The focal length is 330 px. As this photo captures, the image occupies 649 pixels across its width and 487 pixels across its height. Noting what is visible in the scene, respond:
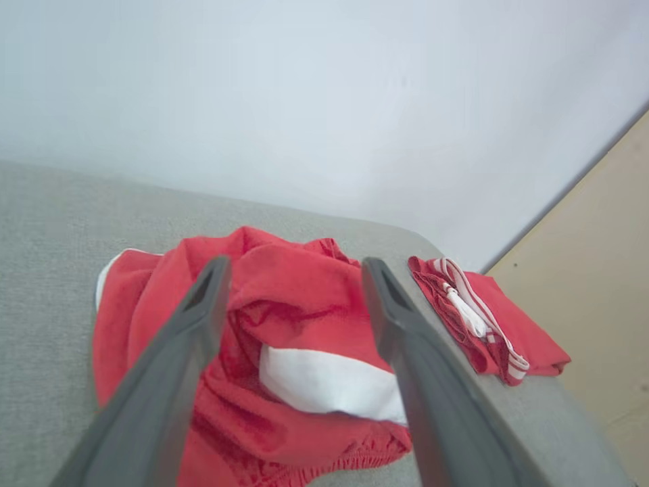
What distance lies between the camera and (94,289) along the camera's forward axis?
20.1 cm

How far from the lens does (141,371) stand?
6.2cm

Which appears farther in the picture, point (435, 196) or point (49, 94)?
point (435, 196)

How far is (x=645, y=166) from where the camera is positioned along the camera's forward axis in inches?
38.69

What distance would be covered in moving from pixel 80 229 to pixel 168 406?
0.242 meters

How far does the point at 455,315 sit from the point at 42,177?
1.460ft

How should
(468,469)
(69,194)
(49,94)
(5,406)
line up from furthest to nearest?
(49,94) > (69,194) > (5,406) > (468,469)

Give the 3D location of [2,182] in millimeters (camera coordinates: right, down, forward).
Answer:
(-258, -51, 233)

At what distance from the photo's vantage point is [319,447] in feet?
0.509

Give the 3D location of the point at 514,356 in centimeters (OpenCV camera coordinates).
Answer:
(20.3, 12.2, 36.7)

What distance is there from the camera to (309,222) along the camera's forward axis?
1.525ft

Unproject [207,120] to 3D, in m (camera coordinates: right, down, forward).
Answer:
(-0.178, -0.189, 0.496)

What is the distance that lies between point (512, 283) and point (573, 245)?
23.1cm

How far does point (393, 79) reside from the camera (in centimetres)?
61.6

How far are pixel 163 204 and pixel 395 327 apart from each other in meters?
0.307

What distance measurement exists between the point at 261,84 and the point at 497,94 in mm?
540

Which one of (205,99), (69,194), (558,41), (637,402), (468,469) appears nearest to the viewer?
(468,469)

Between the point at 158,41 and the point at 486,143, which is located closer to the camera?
the point at 158,41

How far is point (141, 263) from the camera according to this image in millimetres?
209

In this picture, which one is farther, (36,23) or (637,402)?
(637,402)

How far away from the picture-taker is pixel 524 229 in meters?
1.307

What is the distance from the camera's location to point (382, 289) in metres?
0.093

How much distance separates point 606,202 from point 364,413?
1.305 metres
